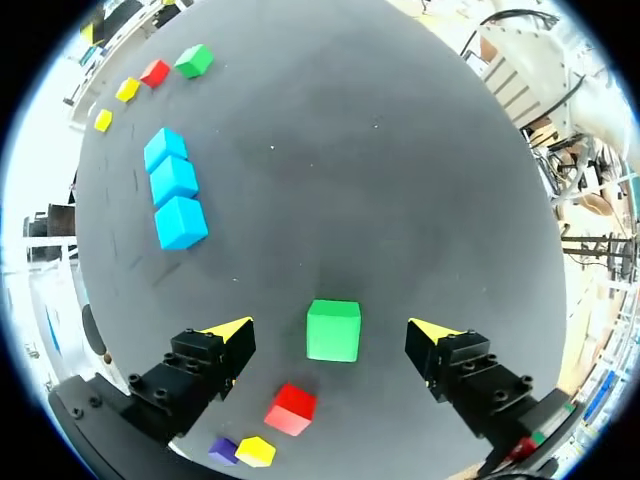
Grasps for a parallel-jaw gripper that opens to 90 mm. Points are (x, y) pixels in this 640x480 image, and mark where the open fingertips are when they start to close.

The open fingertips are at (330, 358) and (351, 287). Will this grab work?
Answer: Yes

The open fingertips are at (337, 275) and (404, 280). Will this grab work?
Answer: No

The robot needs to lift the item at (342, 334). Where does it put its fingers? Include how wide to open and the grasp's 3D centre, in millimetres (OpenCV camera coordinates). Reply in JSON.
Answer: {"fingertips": [[296, 321], [374, 325]], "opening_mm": 52, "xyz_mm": [4, 52, 131]}

